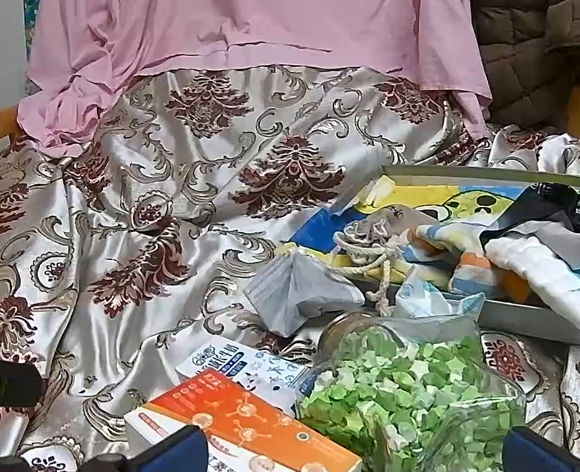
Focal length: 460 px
### How far does the grey box at (562, 323) lie from the point of view of this shot (cm)? Number only.
30.8

### Tell me how far into the scene the yellow-blue towel at (472, 272) sits, measured from the camera. Answer in cm. Number only.
35.6

### Compared with the orange box at (251, 453), is the grey face mask at (295, 291) closer to the camera?
No.

### Estimate depth: the white cloth at (572, 278). Answer in cm. Number only.
30.9

### How much farther off is the spot at pixel (405, 75) than the spot at pixel (354, 111) (cm)? Number only.
22.9

### Can you tell how far the beige drawstring pouch at (376, 236) is from the camera (cm)? Number only.
40.9

